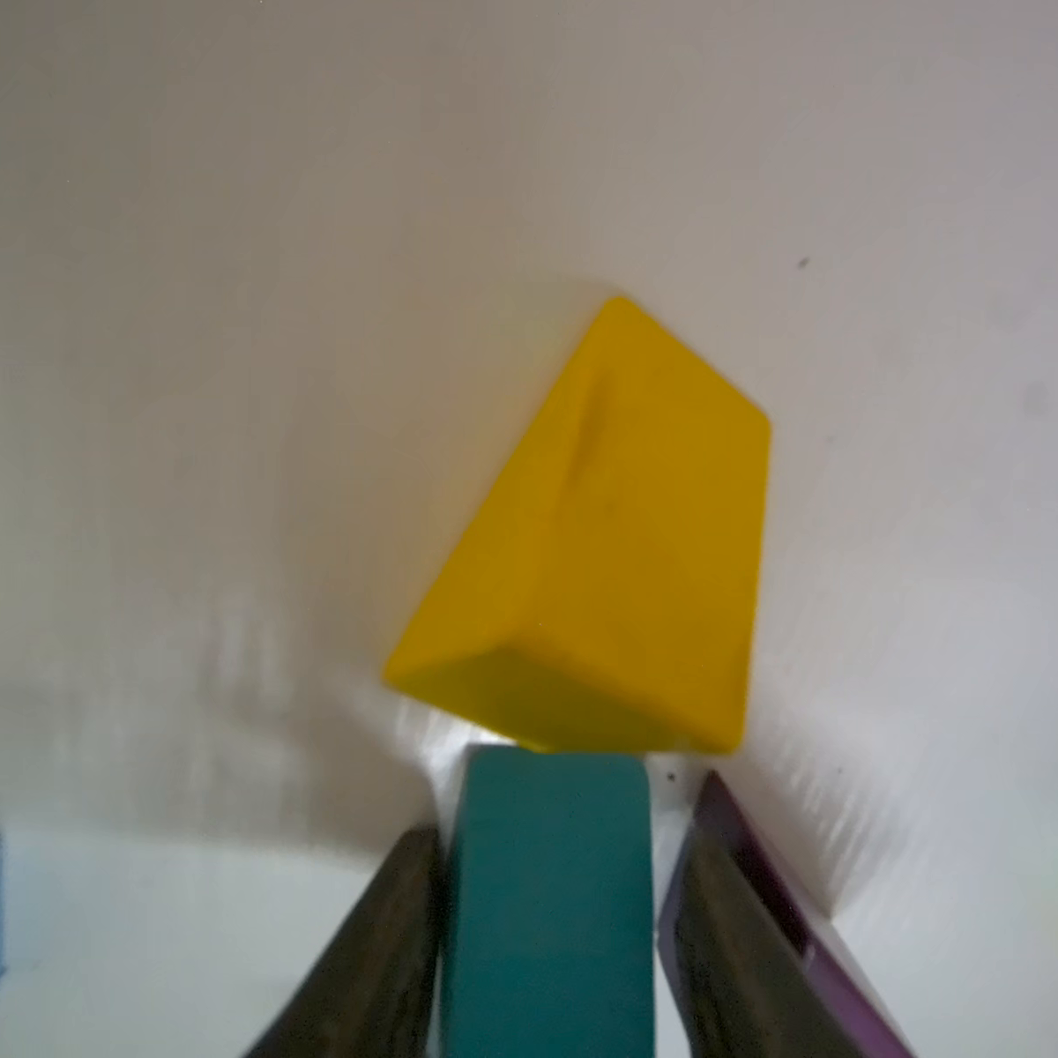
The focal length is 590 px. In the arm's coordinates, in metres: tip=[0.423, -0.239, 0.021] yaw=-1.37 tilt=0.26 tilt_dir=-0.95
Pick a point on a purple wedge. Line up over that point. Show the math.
Purple wedge: pixel (749, 853)
Going straight down, the gripper lands at: (554, 839)
Gap right in the image ≈ 0.028 m
Gap up in the image ≈ 0.004 m
Image right, in the arm's axes = (cos(yaw), sin(yaw)) = (cos(-1.37), sin(-1.37)) = (0.199, -0.980)
Image up, in the arm's axes = (-sin(yaw), cos(yaw)) = (0.980, 0.199)
Move = gap right × image right + gap up × image up = 0.028 × (0.199, -0.980) + 0.004 × (0.980, 0.199) = (0.009, -0.027) m
New position = tip + move = (0.423, -0.239) + (0.009, -0.027) = (0.432, -0.266) m
Length of the move = √(0.009² + (-0.027)²) = 0.028 m
Lined up to begin with (within 0.02 m)? 0.028 ≥ 0.02, so no
